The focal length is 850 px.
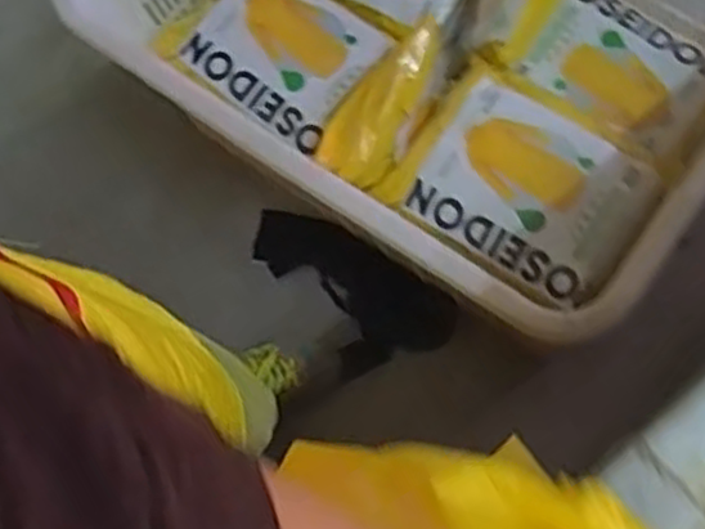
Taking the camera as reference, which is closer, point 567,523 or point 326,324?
point 567,523

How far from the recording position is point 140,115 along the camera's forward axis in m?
1.425

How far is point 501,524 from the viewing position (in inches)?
13.90

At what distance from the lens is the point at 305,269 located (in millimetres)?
1330

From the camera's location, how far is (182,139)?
1401 mm

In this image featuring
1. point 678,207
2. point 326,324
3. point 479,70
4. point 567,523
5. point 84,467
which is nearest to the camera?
point 84,467

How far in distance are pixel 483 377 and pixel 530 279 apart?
10.56 inches

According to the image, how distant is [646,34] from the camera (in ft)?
3.702

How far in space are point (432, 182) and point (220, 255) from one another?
17.91 inches

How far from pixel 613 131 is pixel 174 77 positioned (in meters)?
0.557

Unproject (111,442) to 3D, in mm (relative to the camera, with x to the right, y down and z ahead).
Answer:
(-43, 32, 161)

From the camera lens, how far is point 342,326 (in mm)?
1290

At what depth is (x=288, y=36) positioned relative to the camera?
1177 millimetres

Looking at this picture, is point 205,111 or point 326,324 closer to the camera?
point 205,111

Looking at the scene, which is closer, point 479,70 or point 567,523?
point 567,523

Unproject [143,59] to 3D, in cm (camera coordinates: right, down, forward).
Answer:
(-24.4, -24.3, 106.0)

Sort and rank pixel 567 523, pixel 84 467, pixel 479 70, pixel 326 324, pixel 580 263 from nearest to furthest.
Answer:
pixel 84 467
pixel 567 523
pixel 580 263
pixel 479 70
pixel 326 324

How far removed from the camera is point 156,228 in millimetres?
1435

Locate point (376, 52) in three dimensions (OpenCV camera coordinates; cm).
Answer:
(3.5, -28.9, 116.9)

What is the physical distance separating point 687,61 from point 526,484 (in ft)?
2.990

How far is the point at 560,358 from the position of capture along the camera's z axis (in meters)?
1.215

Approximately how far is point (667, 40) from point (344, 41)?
0.444 m

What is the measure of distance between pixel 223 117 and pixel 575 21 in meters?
0.507
